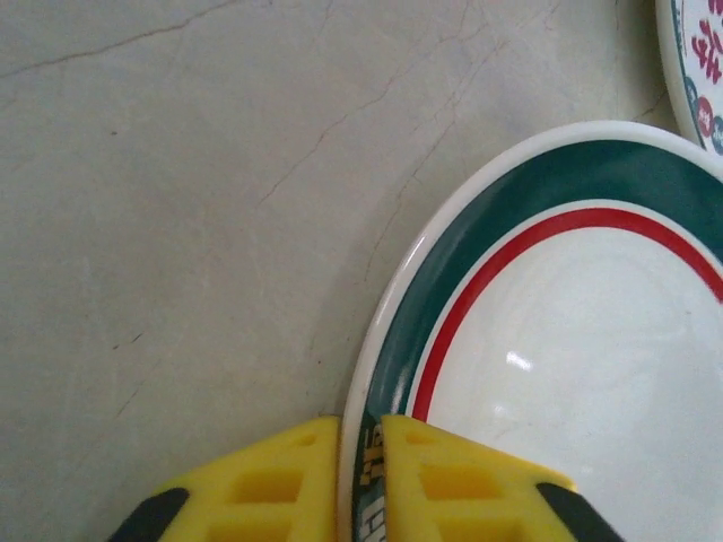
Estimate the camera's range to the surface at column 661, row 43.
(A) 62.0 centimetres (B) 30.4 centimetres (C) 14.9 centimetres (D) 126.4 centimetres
(C) 14.9 centimetres
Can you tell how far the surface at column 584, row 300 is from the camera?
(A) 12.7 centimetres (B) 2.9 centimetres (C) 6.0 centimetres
(A) 12.7 centimetres
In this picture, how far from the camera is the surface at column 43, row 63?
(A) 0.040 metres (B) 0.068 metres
(B) 0.068 metres
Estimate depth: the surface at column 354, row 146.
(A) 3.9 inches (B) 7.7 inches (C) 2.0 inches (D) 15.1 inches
(A) 3.9 inches
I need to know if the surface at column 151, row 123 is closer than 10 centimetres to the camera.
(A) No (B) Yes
(B) Yes
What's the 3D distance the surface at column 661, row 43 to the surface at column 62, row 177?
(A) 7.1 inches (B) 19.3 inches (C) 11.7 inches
(A) 7.1 inches
